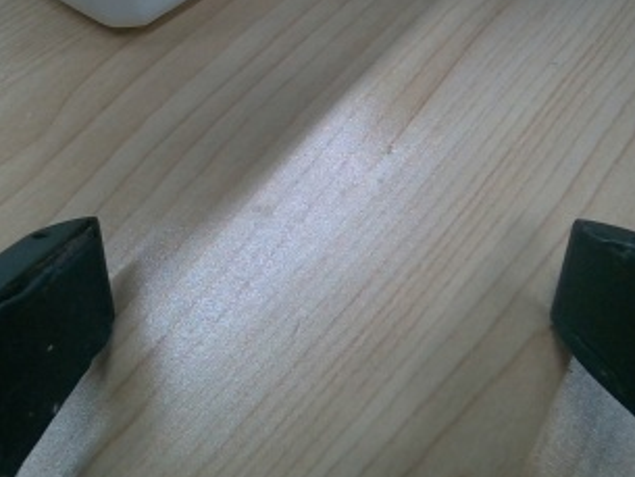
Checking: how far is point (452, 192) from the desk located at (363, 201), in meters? 0.023m.
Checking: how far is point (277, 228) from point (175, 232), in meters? 0.025m.
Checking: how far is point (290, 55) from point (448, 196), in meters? 0.061m.
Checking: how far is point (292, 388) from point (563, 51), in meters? 0.124m.
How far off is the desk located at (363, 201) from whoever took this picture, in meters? 0.114m.
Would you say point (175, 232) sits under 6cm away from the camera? No.
